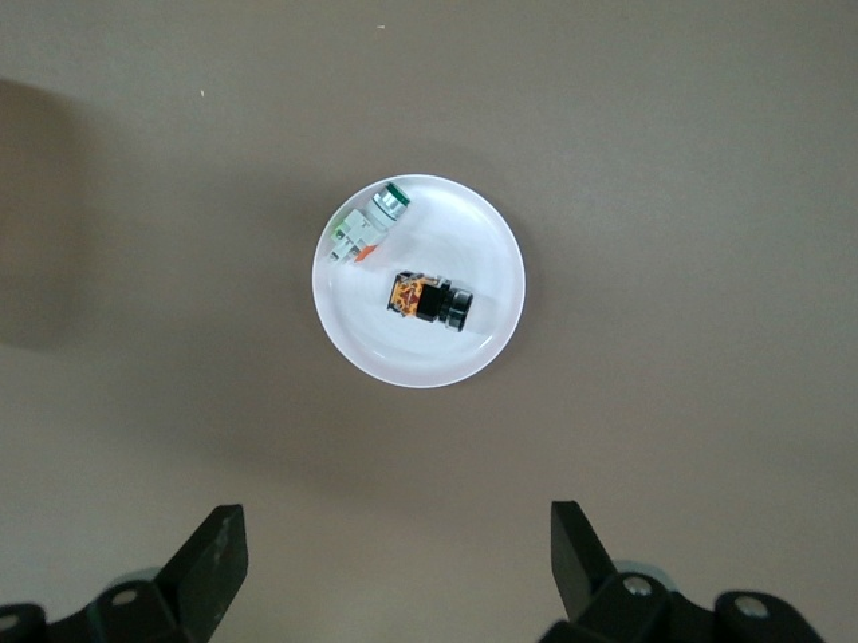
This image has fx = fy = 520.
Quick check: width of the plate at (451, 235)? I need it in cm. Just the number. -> 18
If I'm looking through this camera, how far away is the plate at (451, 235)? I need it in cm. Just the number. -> 44
